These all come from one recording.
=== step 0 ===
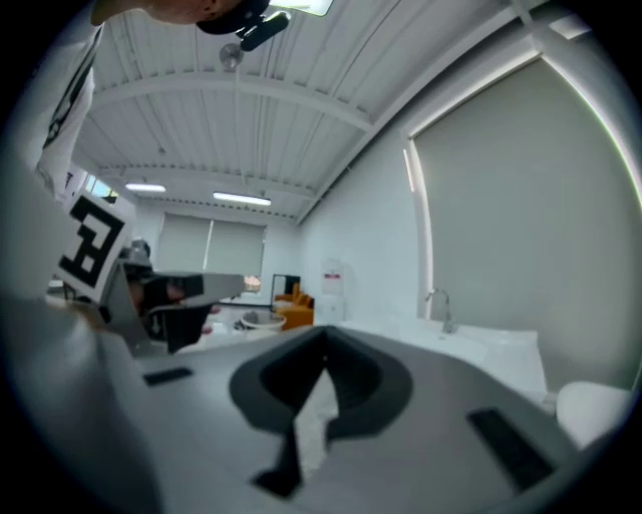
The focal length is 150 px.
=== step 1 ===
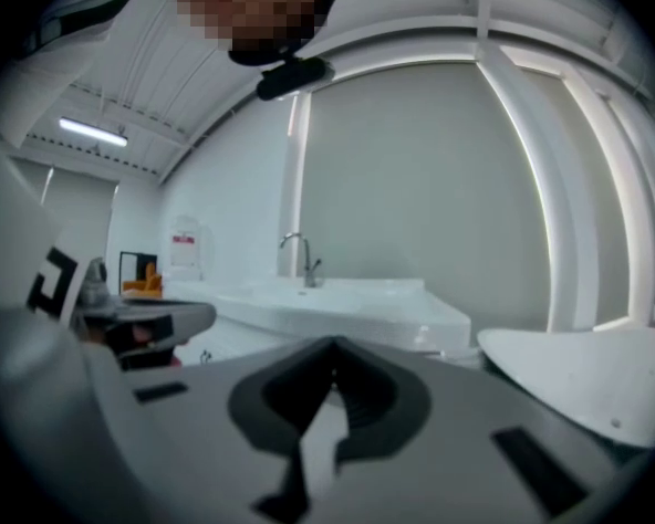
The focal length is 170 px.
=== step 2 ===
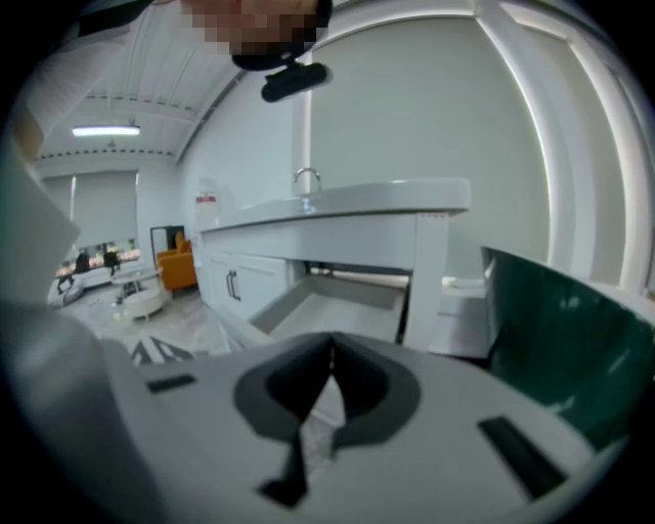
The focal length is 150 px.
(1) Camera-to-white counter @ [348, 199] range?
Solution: about 0.9 feet
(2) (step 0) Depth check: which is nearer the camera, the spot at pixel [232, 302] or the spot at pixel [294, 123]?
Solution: the spot at pixel [294, 123]
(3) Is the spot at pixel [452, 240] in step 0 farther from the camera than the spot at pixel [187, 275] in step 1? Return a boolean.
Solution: false
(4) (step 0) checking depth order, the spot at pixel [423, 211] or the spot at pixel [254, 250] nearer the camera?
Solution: the spot at pixel [423, 211]
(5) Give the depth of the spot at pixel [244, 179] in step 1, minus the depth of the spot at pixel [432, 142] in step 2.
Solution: 1.8 feet
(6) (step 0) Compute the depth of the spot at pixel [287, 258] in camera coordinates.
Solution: about 15.3 feet
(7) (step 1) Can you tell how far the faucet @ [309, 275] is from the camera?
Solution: about 2.6 feet
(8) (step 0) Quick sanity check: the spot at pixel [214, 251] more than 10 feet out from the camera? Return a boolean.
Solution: true
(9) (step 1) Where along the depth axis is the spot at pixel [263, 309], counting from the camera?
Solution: about 1.1 feet
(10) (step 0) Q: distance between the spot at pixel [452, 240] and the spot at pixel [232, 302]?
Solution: about 16.5 feet
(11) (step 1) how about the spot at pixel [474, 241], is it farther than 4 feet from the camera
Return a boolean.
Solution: false
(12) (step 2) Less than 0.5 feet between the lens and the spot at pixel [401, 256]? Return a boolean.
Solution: false
